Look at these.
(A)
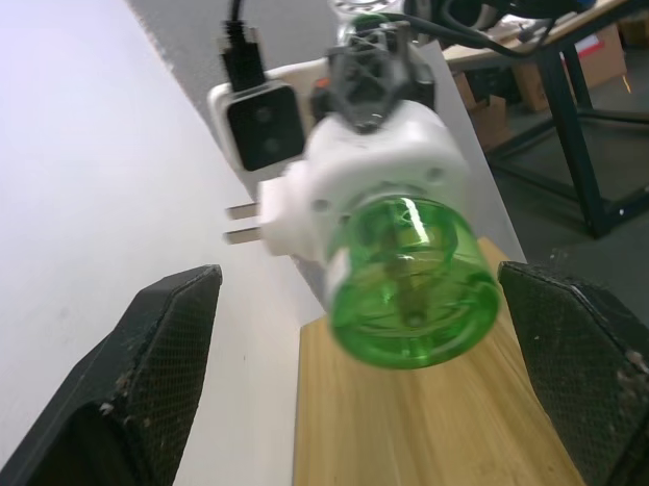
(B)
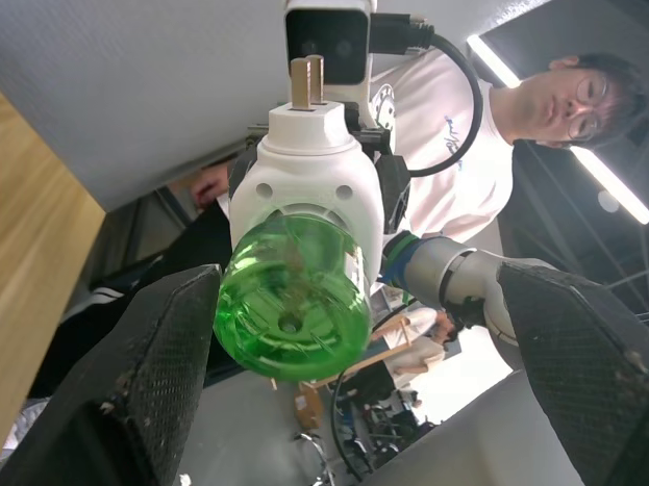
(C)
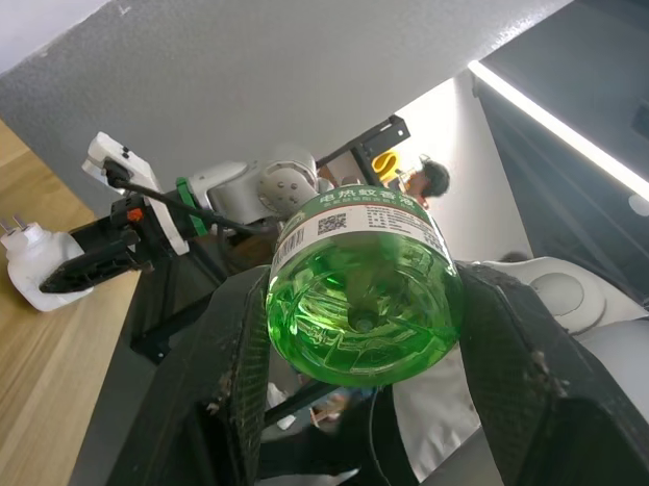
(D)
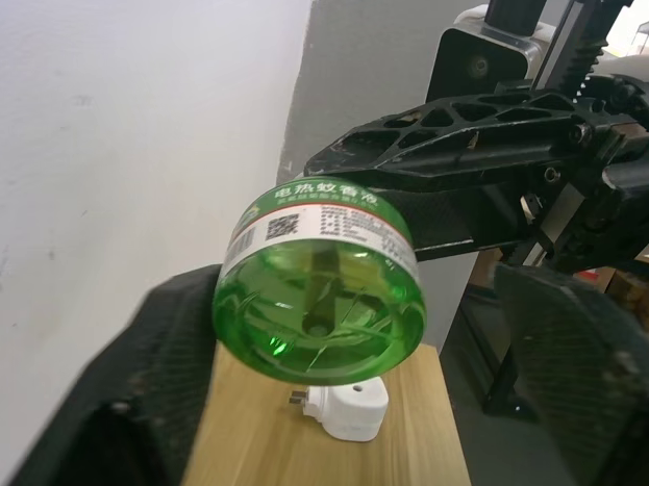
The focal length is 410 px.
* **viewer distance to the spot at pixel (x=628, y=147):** 10 cm.
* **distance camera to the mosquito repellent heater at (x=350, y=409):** 35 cm.
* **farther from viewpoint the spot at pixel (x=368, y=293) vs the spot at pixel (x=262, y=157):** The spot at pixel (x=262, y=157).
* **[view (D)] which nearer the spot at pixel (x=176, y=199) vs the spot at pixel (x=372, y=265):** The spot at pixel (x=372, y=265).
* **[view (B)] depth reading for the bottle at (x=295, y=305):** 10 cm.
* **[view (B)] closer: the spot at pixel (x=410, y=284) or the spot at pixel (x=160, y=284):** The spot at pixel (x=160, y=284).
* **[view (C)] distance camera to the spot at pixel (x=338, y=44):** 71 cm.
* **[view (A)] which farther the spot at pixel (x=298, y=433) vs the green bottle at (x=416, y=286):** The spot at pixel (x=298, y=433).
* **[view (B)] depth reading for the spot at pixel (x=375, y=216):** 13 cm.
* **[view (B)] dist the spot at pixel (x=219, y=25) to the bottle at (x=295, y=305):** 67 cm.
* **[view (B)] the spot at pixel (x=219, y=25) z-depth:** 65 cm.
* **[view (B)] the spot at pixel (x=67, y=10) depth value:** 57 cm.
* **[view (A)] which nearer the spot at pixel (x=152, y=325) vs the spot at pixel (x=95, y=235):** The spot at pixel (x=152, y=325).
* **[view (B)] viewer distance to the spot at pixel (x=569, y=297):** 8 cm.
